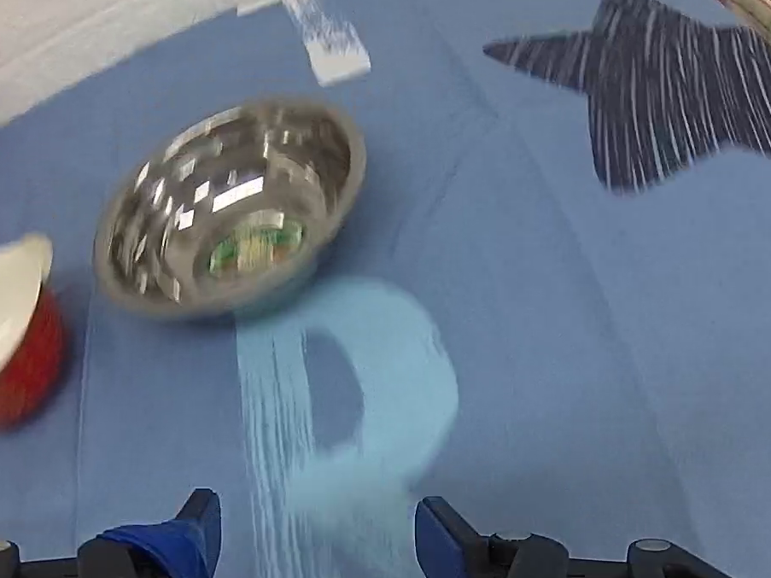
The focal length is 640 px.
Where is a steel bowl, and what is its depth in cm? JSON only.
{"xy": [232, 213], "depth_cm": 34.2}
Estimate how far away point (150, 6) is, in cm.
52.7
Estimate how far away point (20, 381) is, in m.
0.292
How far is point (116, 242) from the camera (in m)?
0.314
